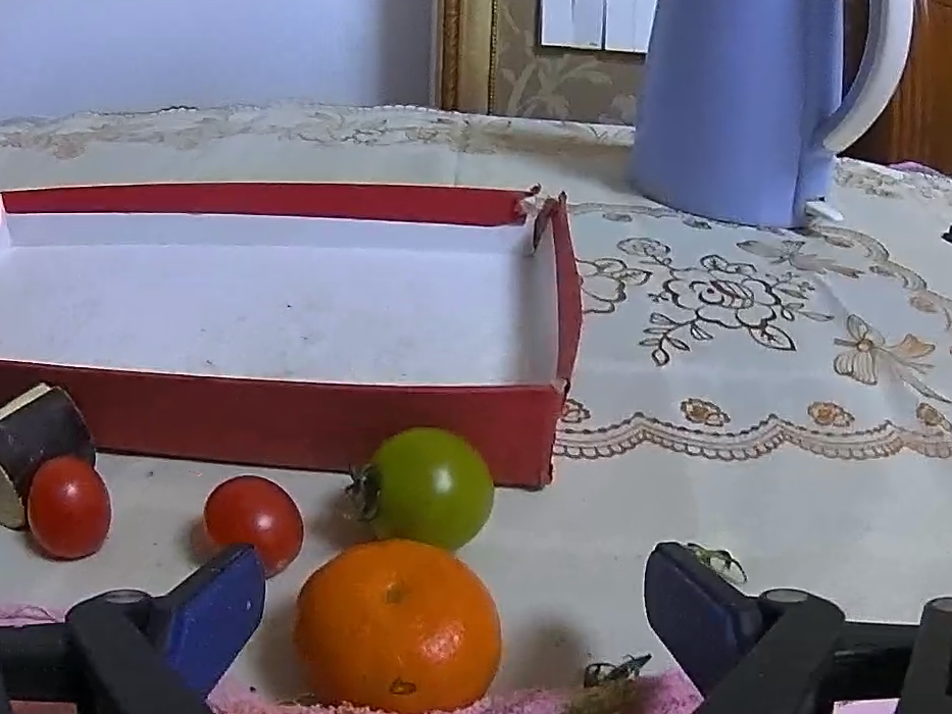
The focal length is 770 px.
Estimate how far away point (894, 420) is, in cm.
26.8
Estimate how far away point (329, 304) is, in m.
0.333
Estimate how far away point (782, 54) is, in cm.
42.0
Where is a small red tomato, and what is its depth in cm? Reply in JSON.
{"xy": [68, 505], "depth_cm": 18.5}
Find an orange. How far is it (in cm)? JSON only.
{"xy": [398, 629], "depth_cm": 14.5}
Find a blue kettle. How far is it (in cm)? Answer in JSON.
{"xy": [744, 123], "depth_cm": 44.5}
